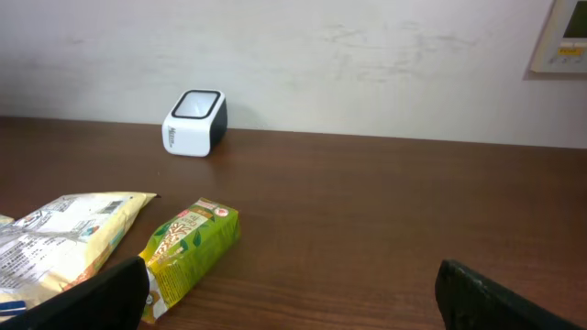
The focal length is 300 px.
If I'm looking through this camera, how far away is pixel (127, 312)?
8 cm
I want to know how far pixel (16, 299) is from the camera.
25 cm
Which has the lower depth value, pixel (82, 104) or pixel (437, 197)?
Pixel (437, 197)
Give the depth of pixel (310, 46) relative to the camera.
55 cm
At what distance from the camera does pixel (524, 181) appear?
47 cm
